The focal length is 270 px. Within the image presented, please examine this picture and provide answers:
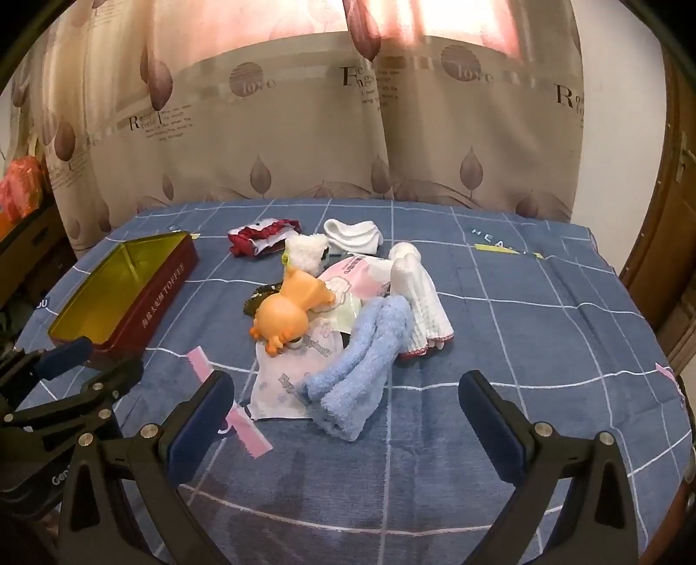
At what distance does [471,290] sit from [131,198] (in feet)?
2.892

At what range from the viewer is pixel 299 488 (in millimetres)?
146

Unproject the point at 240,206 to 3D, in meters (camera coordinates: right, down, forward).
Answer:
(-0.227, -0.192, 0.527)

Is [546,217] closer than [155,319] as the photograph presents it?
No

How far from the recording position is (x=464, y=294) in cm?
30.3

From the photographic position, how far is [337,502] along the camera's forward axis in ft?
0.455

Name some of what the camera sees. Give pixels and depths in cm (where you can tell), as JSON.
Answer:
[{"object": "light blue fuzzy sock", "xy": [361, 370], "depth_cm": 16.9}, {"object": "white ribbed sock", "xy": [422, 300], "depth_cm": 20.7}, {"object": "wooden door", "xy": [670, 244]}, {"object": "small white sock", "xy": [355, 235], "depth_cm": 34.7}]

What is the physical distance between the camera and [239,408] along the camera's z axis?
0.646 feet

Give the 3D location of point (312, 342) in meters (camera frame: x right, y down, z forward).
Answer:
(-0.029, 0.043, 0.237)

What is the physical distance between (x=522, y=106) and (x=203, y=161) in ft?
2.279

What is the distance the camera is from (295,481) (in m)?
0.151

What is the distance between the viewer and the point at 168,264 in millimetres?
296

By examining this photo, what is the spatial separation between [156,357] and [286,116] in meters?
0.471

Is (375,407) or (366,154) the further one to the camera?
(366,154)

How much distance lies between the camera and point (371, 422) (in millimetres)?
188

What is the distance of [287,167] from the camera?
51.1 cm

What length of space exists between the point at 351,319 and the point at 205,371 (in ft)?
0.487

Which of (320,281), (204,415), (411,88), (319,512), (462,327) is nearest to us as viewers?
(204,415)
